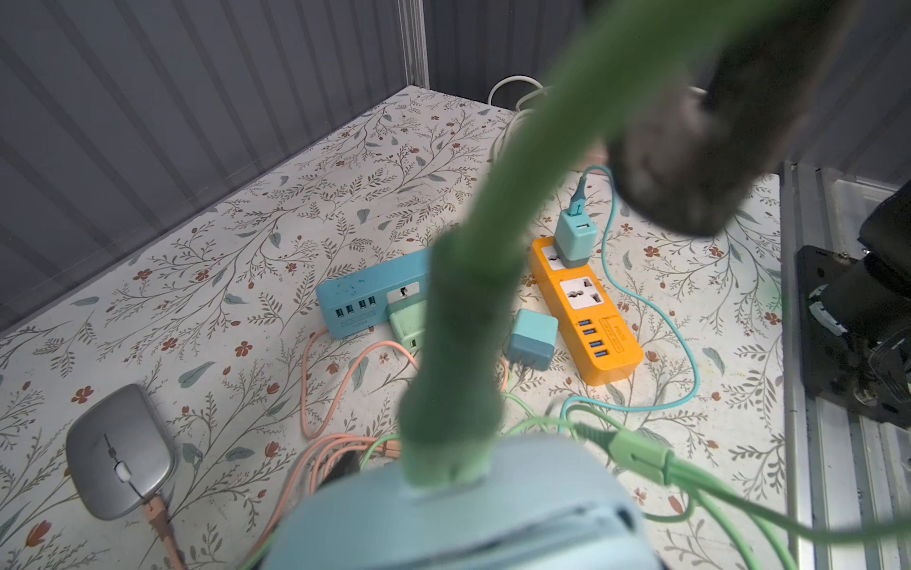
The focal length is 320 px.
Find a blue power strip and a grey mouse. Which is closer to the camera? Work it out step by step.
Blue power strip: pixel (356, 298), depth ≈ 29.8 cm
Grey mouse: pixel (118, 442), depth ≈ 25.1 cm
Depths: 25.1 < 29.8
Closer to the camera: grey mouse
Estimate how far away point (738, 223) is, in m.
0.424
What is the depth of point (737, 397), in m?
0.286
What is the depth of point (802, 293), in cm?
34.7
